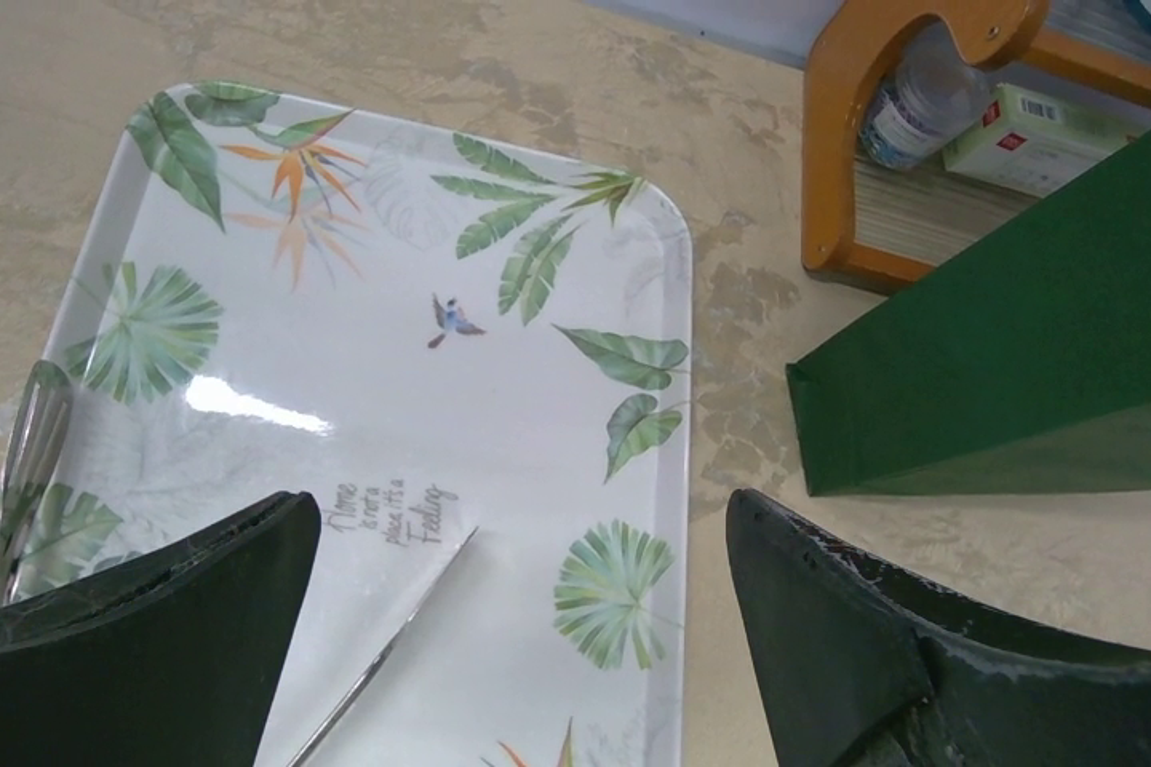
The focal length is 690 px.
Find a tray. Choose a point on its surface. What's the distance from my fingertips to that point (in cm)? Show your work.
Where the fingertips would meet: pixel (519, 502), depth: about 14.8 cm
Tray: pixel (346, 368), depth: about 34.7 cm
Ahead = object depth - fingertip depth = 34.7 - 14.8 = 19.9 cm
Right of the fingertips: about -9.7 cm
Down from the fingertips: about -3.5 cm
Total distance = sqrt(ahead^2 + right^2 + down^2) = sqrt(19.9^2 + (-9.7)^2 + (-3.5)^2) = 22.4 cm
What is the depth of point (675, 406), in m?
0.378
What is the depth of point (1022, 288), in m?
0.262
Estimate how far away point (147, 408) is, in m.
0.320
